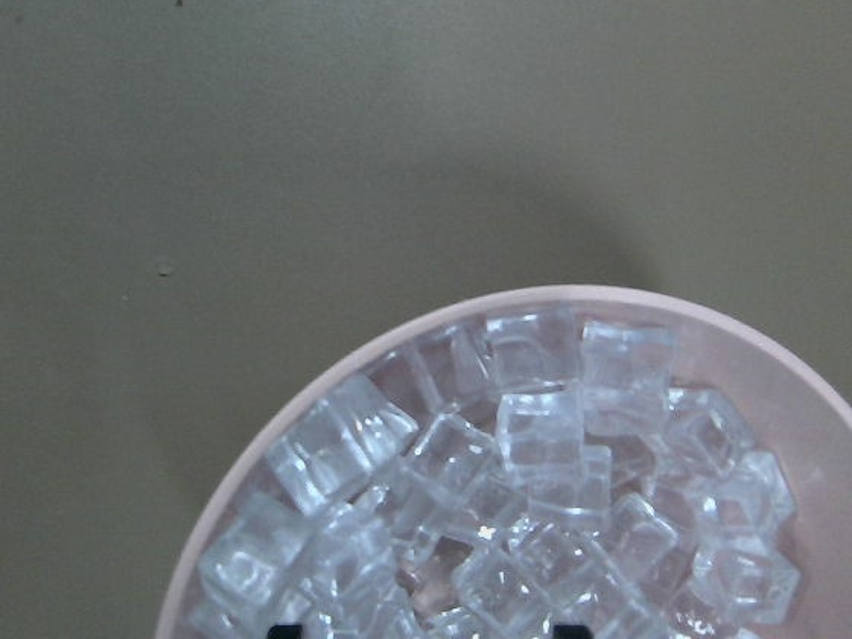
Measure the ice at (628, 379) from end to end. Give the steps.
Real size ≈ 3.2 cm
Edge pixels: (628, 326), (628, 432)
Apparent size = 432 - 326 = 106 px
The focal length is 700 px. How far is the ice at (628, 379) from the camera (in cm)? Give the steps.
Depth = focal length · real size / apparent size = 700 · 3.2 / 106 = 21.1 cm
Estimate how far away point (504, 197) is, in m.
0.268
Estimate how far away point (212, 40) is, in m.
0.253
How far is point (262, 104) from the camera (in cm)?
25.6
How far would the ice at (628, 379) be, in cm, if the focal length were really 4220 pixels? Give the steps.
Depth = focal length · real size / apparent size = 4220 · 3.2 / 106 = 127.4 cm
